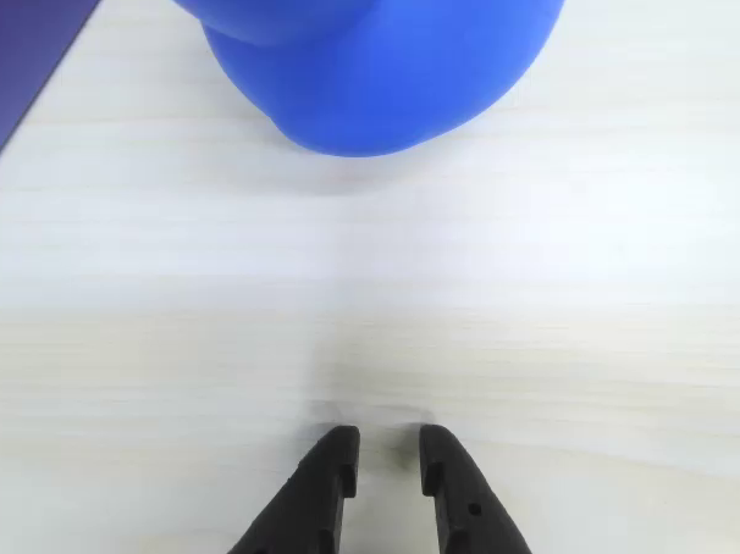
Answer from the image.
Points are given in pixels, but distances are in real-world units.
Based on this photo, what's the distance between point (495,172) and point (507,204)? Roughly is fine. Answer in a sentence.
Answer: In the real scene, point (495,172) and point (507,204) are separated by 1 cm, point to point.
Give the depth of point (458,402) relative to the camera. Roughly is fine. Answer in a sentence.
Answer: Along the camera's viewing axis, point (458,402) is 11 cm out.
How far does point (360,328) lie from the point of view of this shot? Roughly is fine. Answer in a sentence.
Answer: Point (360,328) lies at roughly 11 cm from the camera.
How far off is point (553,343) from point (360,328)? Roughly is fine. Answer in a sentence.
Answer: The distance of point (360,328) from point (553,343) is about 5 cm.
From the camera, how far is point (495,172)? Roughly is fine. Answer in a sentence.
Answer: Point (495,172) appears at a camera distance of 11 cm.
